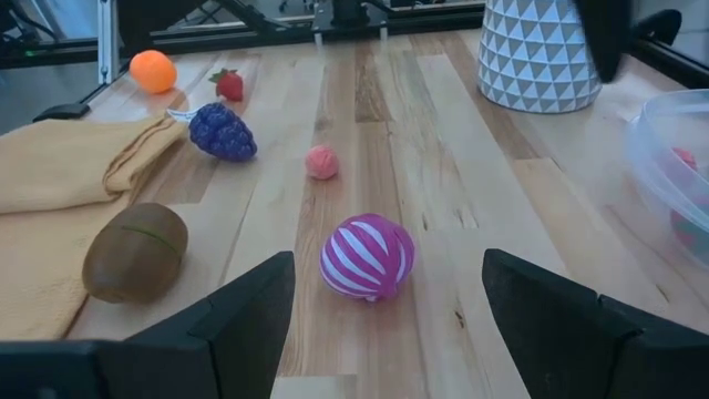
> Relative to the pot at pixel 540,54, is the striped ball farther from or closer to the camera?
Closer.
> Moving the striped ball horizontally to reach the pot at pixel 540,54: right or left?
Right.
> If the robot picked up the pot at pixel 540,54, which way would it have to carry it in the image to reach the striped ball, down or up?
Down.
